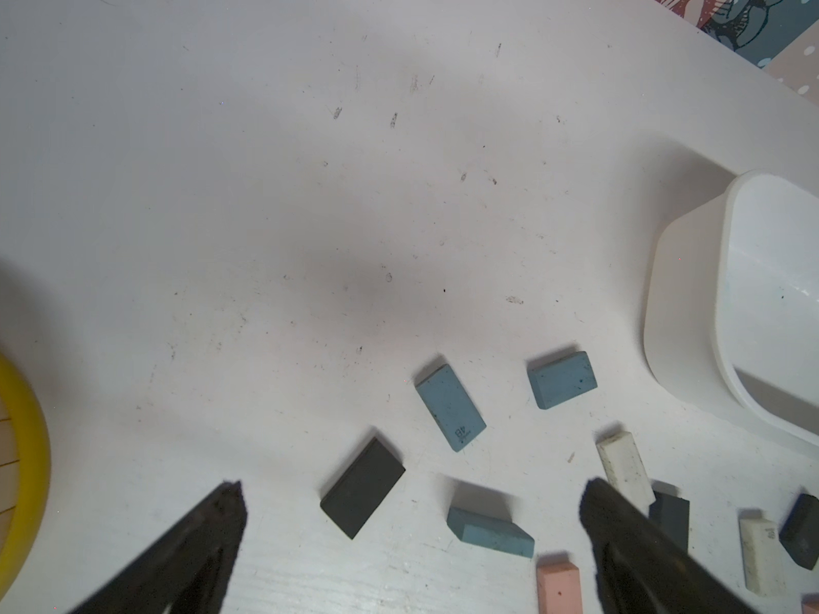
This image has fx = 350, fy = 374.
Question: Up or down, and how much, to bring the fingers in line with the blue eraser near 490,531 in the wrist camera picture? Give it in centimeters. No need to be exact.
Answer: down by 11cm

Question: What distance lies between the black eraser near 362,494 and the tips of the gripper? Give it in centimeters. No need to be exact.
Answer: 11cm

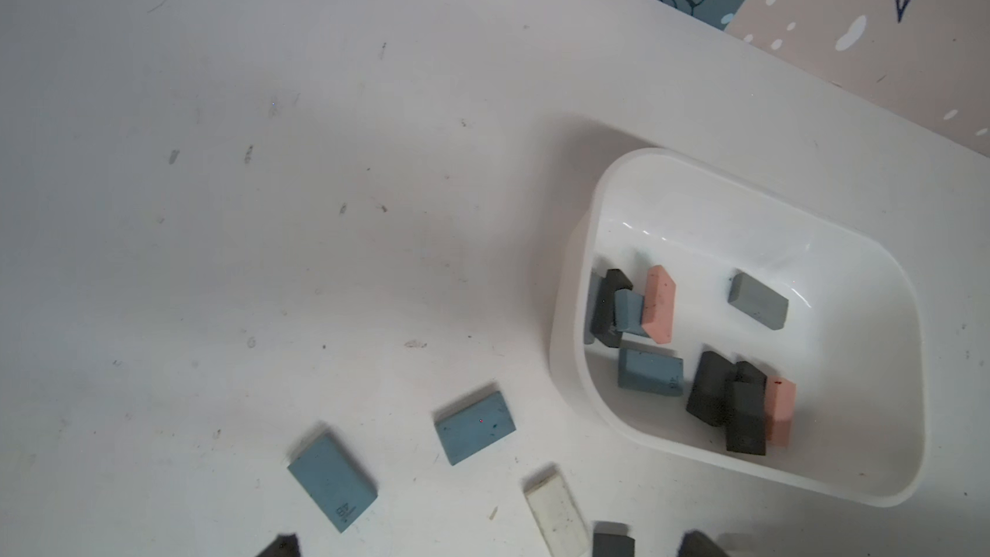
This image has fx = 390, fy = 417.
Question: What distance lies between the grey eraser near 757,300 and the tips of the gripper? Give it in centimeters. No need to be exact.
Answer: 30cm

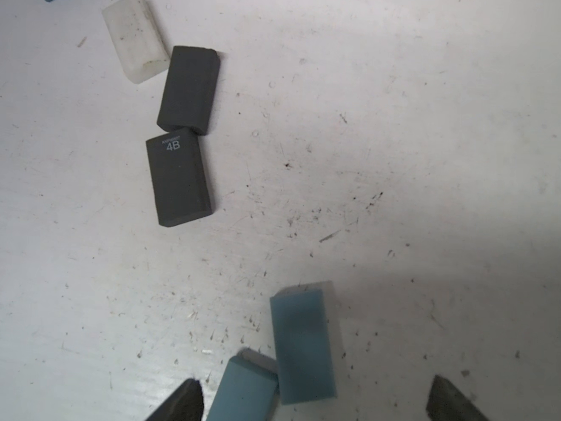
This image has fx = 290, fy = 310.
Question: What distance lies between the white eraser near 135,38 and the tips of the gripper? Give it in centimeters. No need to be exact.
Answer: 20cm

